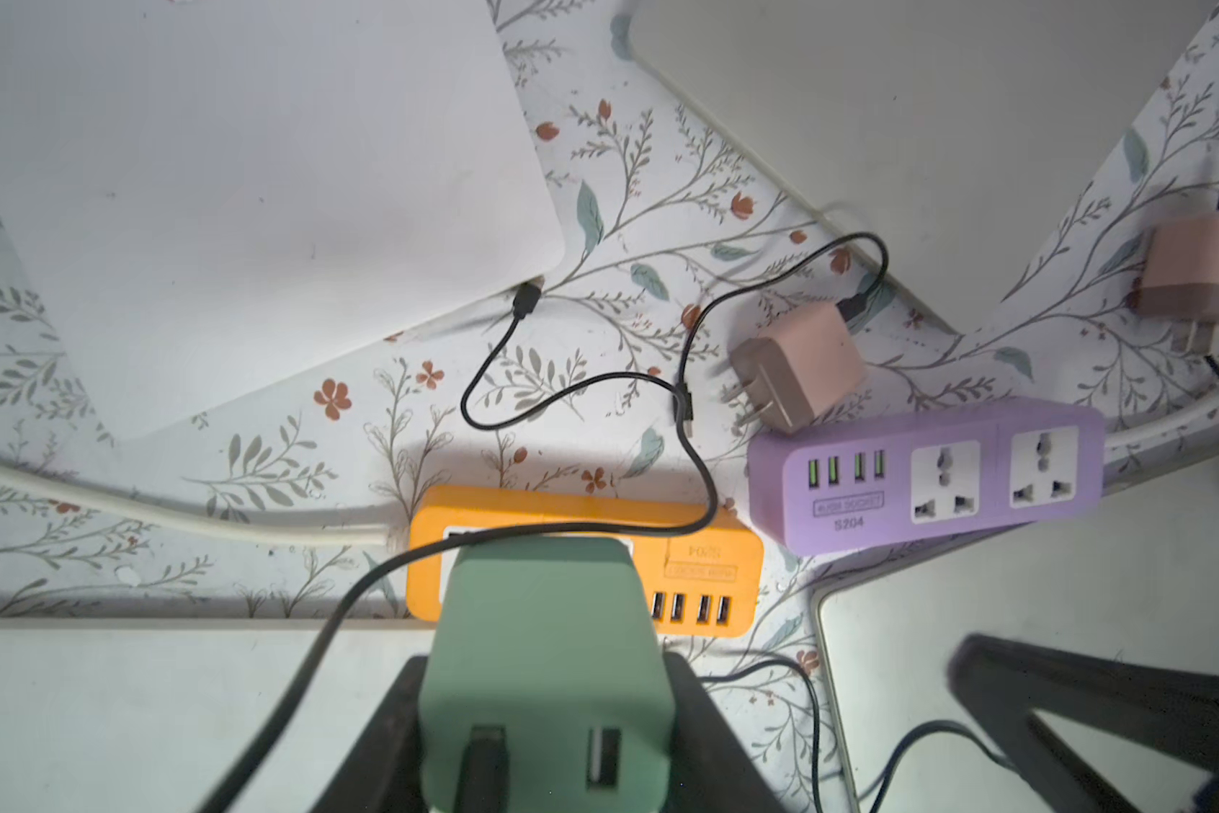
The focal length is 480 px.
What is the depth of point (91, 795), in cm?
22.4
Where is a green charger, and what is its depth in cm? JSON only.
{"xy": [545, 673], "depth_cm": 7.6}
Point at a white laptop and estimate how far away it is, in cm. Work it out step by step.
Pixel: (236, 187)
Edges: (0, 215), (490, 15)
Size in pixels = √((490 − 0)² + (215 − 15)²) = 529 px
Real size ≈ 20.4 cm
Distance from the camera = focal length × real size / size in pixels = 480 × 20.4 / 529 = 18.5 cm
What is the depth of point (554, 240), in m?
0.201
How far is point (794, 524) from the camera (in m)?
0.217
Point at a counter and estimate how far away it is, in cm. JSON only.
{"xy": [648, 201], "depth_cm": 21.5}
